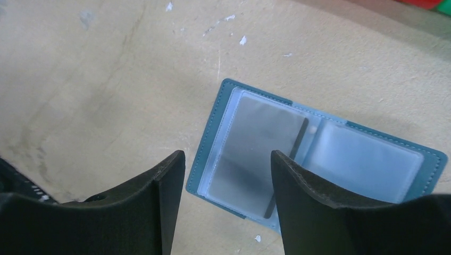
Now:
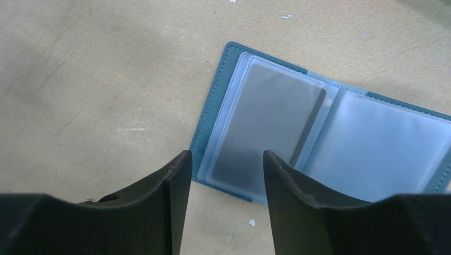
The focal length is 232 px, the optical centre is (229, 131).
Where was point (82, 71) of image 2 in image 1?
[125, 101]
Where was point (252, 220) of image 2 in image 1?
[258, 237]
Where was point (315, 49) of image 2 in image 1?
[314, 82]
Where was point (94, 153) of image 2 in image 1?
[130, 165]
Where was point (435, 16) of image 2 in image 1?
[432, 50]
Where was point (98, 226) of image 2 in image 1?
on the gripper
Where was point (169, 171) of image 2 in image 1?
on the gripper
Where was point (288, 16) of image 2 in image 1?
[289, 55]
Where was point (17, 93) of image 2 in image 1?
[81, 116]
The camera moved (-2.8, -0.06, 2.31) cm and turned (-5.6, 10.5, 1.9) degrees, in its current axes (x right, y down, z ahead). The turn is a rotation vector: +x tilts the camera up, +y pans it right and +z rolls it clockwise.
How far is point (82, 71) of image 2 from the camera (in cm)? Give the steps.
Match in image 1: (125, 101)
Lens distortion: small
Corrected for the turn = (125, 101) rotated by (5.6, -10.5, -1.9) degrees = (65, 78)
Shift in x = 65 - 82 = -17 px
Pixels from centre = 65 - 229 = -164 px
Depth = (focal length * move right - pixels from centre * move ahead) / shift = (232 * (-2.8) - (-164) * 2.31) / (-17) = (-649.6 - (-378.84)) / (-17) = -270.76 / (-17) = 15.9 cm
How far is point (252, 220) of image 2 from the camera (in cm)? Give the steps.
Match in image 1: (258, 237)
Lens distortion: small
Corrected for the turn = (258, 237) rotated by (5.6, -10.5, -1.9) degrees = (218, 210)
Shift in x = 218 - 252 = -34 px
Pixels from centre = 218 - 229 = -11 px
Depth = (focal length * move right - pixels from centre * move ahead) / shift = (232 * (-2.8) - (-11) * 2.31) / (-34) = (-649.6 - (-25.41)) / (-34) = -624.19 / (-34) = 18.4 cm
